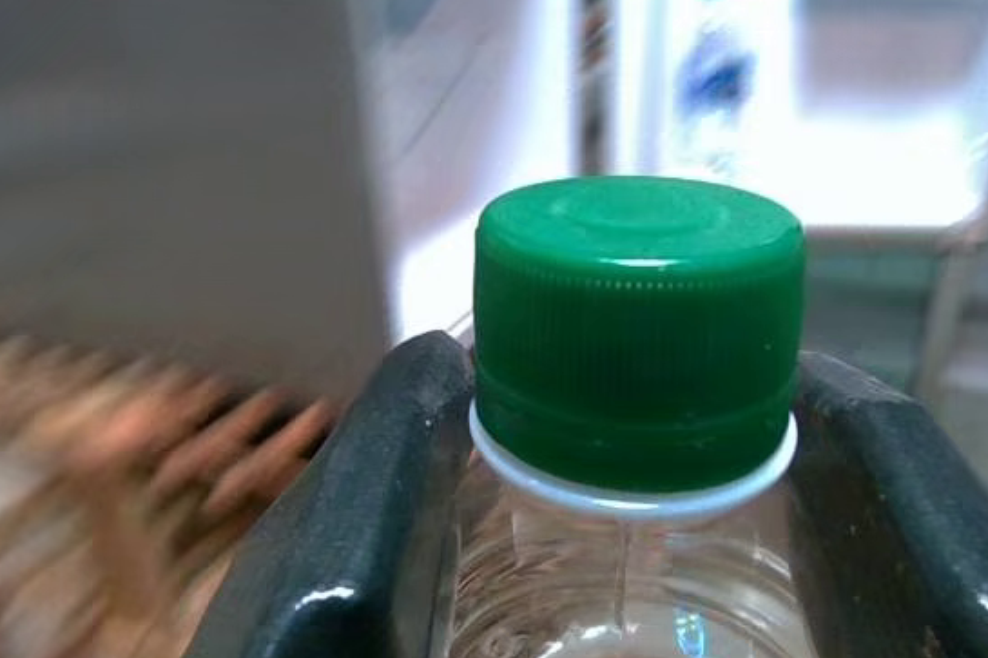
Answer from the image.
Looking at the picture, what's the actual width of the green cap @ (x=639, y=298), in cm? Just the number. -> 3.1
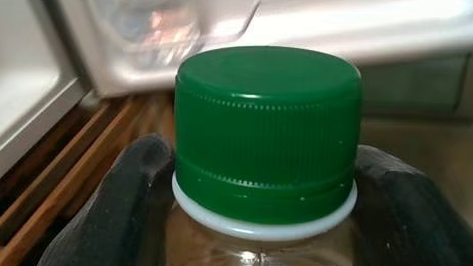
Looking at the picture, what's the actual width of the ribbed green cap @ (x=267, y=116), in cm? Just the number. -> 3.0
